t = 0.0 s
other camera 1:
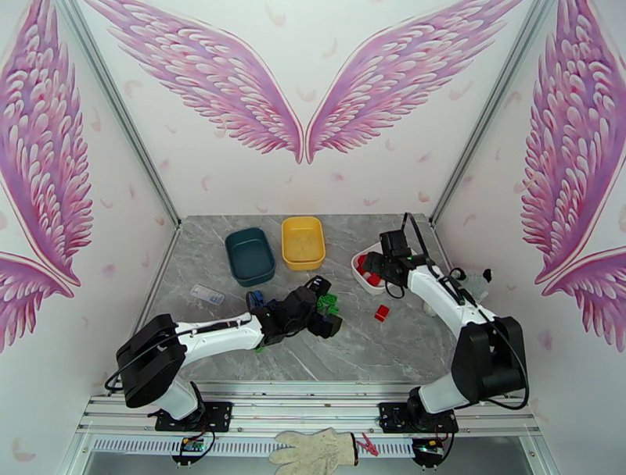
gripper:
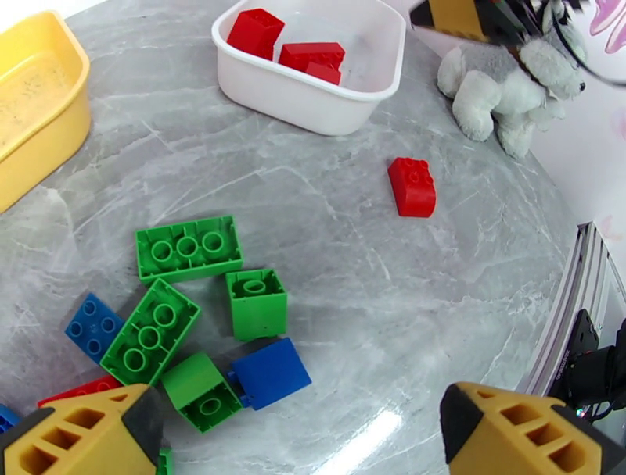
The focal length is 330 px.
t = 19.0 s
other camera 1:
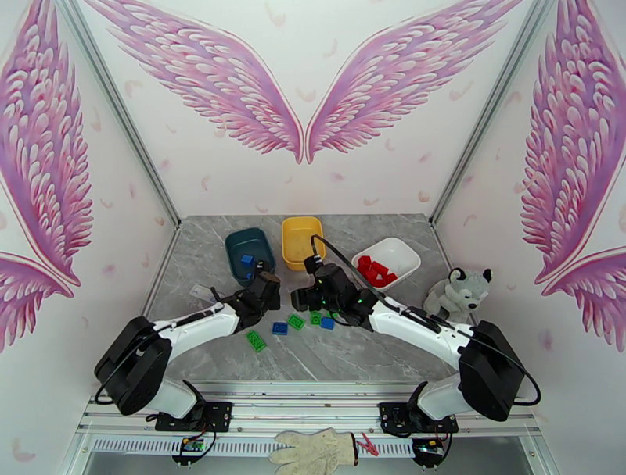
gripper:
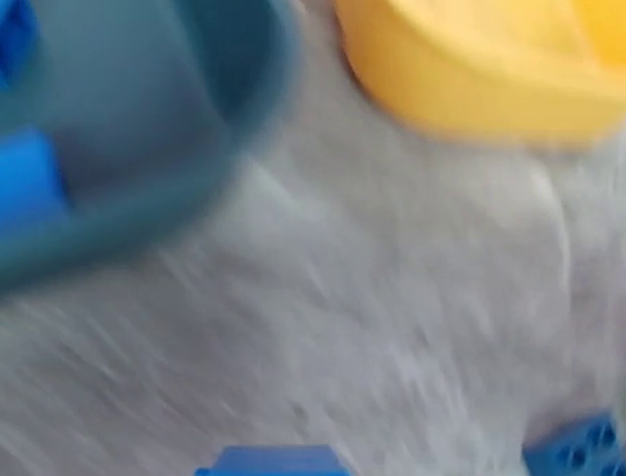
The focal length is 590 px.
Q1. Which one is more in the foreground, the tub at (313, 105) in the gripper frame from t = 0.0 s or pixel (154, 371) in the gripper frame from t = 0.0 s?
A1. pixel (154, 371) in the gripper frame from t = 0.0 s

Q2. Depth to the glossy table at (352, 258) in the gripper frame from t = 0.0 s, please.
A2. 9.4 inches

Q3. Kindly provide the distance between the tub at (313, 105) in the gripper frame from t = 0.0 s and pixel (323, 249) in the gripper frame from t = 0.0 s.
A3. 4.3 inches

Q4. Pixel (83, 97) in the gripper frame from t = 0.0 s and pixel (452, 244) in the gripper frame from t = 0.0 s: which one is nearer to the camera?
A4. pixel (83, 97) in the gripper frame from t = 0.0 s

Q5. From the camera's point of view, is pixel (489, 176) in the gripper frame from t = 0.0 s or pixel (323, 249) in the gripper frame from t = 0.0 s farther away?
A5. pixel (489, 176) in the gripper frame from t = 0.0 s

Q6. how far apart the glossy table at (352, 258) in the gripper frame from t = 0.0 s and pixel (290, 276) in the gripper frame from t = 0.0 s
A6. 1.9 inches

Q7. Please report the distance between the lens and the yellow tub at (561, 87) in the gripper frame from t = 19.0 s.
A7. 6.8 inches

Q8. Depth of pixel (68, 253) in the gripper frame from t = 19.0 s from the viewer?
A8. 5.6 inches

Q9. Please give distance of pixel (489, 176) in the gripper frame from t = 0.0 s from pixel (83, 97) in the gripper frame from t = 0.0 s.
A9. 15.9 inches

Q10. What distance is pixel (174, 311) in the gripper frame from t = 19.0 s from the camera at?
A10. 7.2 inches

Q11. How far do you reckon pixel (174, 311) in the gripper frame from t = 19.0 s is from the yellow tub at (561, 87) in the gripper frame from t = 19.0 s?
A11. 5.8 inches

